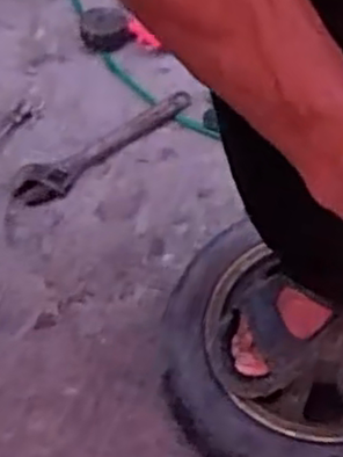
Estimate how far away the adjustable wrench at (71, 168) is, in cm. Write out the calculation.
Opposite edges: (10, 192), (189, 106)
Real size across the line of sight ≈ 29.0 cm
Size in pixels = √((189 - 10)² + (192 - 106)²) = 199 px
Focal length ≈ 790 px
Distance = focal length × real size / size in pixels = 790 × 29.0 / 199 = 115.1 cm
